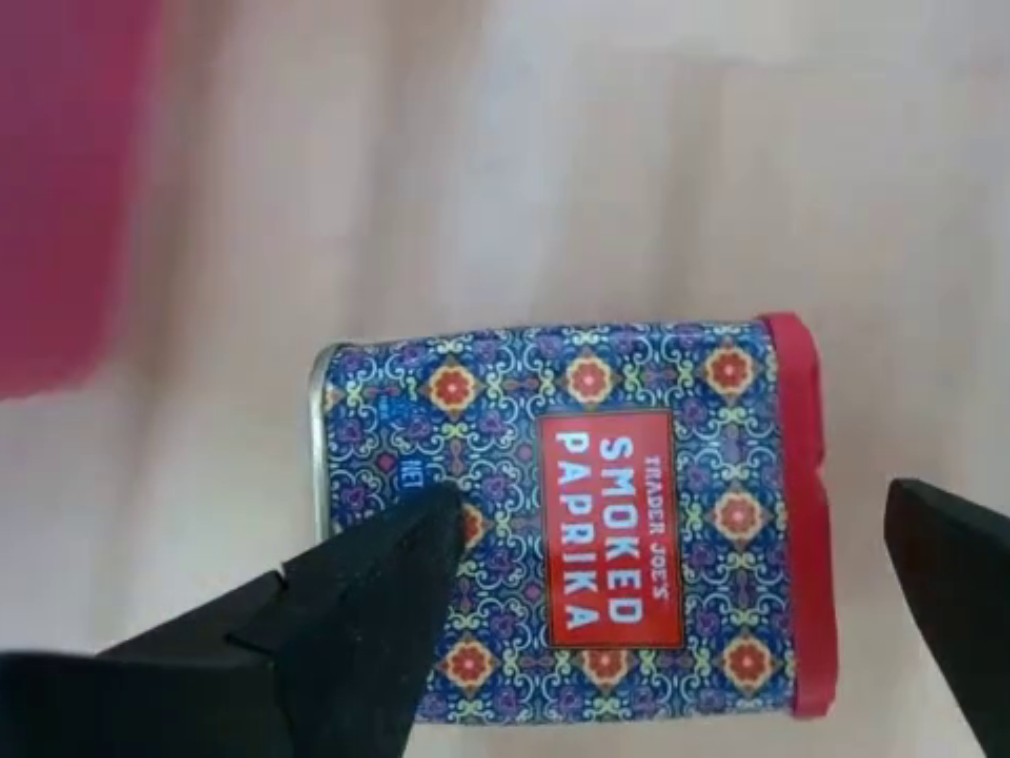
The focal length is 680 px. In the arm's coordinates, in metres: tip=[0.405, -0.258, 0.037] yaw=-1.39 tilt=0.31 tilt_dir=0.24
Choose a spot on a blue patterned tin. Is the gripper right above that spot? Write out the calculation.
Blue patterned tin: at (581, 506)
Going straight down, the gripper lands at: (668, 505)
Error right in the picture ~ -0.014 m
Error up in the picture ~ 0.001 m
Picture right, in the arm's axes = (cos(yaw), sin(yaw)) = (cos(-1.39), sin(-1.39)) = (0.180, -0.984)
Picture up, in the arm's axes = (-sin(yaw), cos(yaw)) = (0.984, 0.180)
Move = error right * picture right + error up * picture up = -0.014 * (0.180, -0.984) + 0.001 * (0.984, 0.180) = (-0.002, 0.014) m
Target = tip + move = (0.405, -0.258) + (-0.002, 0.014) = (0.403, -0.244) m
Distance to move = sqrt((-0.002)**2 + 0.014**2) = 0.014 m
Lined up (within 0.02 m)? 0.014 < 0.02, so yes
